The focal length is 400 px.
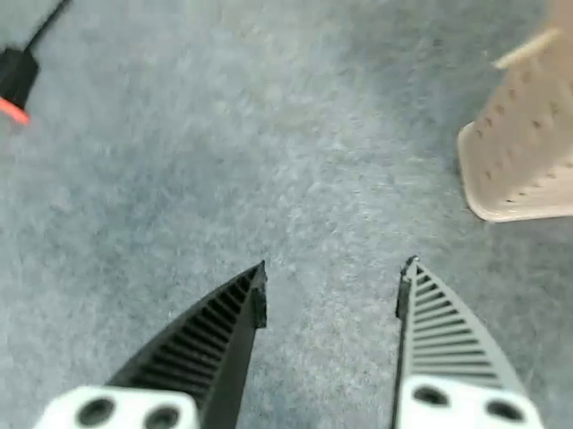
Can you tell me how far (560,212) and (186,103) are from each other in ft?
0.859

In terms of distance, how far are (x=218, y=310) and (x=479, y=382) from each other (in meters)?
0.064

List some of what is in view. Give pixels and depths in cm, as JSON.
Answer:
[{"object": "basket", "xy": [527, 153], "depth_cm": 19.3}]

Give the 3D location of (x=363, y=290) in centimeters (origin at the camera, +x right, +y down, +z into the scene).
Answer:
(4.9, 4.8, 25.3)

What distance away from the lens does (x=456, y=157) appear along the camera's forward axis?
0.887 feet

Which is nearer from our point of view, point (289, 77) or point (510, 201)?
point (510, 201)

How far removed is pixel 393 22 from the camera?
300mm

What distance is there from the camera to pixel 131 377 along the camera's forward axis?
0.081 metres

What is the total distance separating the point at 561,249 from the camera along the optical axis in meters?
0.248

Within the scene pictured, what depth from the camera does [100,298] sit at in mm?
278

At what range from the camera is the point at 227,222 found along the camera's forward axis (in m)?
0.279

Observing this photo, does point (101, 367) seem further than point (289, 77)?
No

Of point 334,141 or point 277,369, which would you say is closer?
point 277,369

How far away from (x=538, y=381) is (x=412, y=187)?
5.29 inches

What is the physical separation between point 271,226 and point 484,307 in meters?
0.141

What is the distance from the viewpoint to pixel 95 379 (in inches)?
10.36

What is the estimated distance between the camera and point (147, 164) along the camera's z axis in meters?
0.298

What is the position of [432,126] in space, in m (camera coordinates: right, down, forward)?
(0.100, -0.060, 0.277)
